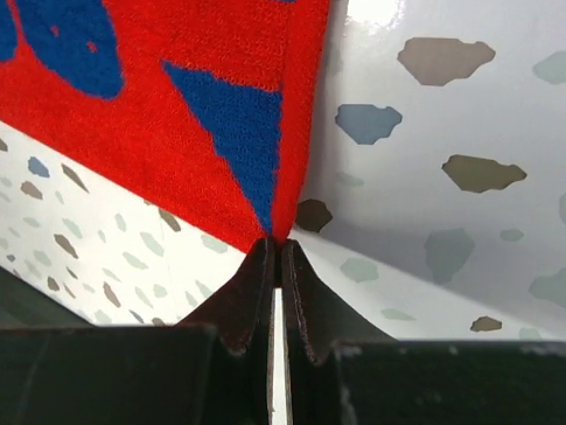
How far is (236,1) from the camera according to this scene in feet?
0.391

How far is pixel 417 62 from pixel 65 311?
327 mm

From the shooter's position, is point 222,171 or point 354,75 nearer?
point 354,75

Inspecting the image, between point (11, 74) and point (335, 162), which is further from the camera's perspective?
point (11, 74)

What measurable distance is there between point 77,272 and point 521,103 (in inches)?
10.69

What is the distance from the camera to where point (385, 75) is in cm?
11.4

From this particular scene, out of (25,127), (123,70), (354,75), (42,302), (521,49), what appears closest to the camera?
(521,49)

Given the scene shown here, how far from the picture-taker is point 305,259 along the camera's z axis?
12.3cm

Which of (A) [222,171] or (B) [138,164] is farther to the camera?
(B) [138,164]

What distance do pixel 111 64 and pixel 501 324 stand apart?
0.504 ft

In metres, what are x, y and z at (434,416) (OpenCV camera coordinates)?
(0.010, 0.013, 0.031)

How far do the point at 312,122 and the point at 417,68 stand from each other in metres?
0.035

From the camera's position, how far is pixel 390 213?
0.450 feet

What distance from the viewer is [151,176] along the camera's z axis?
0.183 meters

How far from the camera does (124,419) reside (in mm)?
31

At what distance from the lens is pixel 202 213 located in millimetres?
179

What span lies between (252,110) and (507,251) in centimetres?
8.2

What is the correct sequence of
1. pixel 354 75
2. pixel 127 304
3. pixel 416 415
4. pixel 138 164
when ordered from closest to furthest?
pixel 416 415 → pixel 354 75 → pixel 138 164 → pixel 127 304

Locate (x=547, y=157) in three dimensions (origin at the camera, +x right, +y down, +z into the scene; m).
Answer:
(0.061, -0.013, 0.105)

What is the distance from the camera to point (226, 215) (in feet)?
0.561

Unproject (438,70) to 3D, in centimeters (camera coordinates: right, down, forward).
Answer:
(3.6, -3.3, 10.6)

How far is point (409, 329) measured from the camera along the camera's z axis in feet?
0.533

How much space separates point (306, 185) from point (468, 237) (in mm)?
51
